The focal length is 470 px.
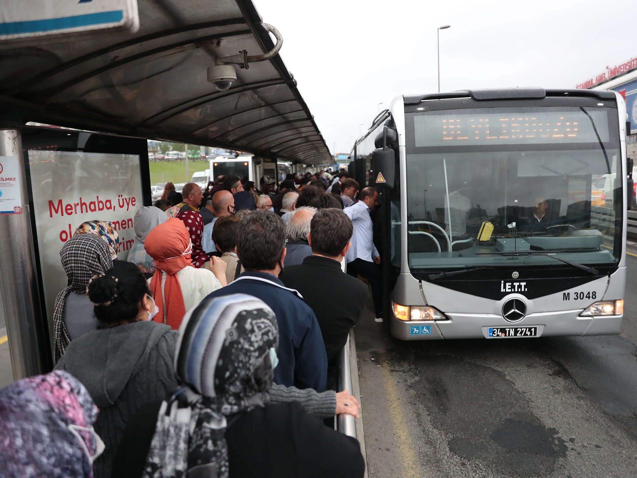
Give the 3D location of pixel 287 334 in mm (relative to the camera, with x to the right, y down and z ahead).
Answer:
(-138, 421, 2087)

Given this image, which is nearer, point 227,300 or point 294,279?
point 227,300

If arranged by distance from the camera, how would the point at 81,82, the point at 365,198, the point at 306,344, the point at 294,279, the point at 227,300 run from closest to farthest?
the point at 227,300, the point at 306,344, the point at 294,279, the point at 81,82, the point at 365,198

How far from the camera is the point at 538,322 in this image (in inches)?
192

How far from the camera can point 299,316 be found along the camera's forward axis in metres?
2.11

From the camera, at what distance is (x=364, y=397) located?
4.70 m

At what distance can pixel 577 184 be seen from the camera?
4.87 meters

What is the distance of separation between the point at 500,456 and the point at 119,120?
5036 mm

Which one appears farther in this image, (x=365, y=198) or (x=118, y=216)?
(x=365, y=198)

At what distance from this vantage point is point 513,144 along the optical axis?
487 centimetres

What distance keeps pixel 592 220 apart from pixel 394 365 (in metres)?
2.61

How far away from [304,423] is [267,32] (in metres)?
3.12

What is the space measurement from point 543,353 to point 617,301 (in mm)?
1096

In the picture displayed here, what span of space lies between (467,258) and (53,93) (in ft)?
13.3

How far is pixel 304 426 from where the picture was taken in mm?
1291

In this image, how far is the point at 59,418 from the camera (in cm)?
117

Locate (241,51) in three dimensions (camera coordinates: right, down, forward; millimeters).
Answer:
(-689, -1671, 4197)

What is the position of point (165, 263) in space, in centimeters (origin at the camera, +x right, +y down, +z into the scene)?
(-100, 16, 306)

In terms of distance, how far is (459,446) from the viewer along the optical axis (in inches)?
149

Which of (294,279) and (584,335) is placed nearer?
(294,279)

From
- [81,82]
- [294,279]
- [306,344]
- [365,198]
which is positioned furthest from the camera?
[365,198]

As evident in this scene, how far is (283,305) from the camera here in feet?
6.95

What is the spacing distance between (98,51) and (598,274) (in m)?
4.94
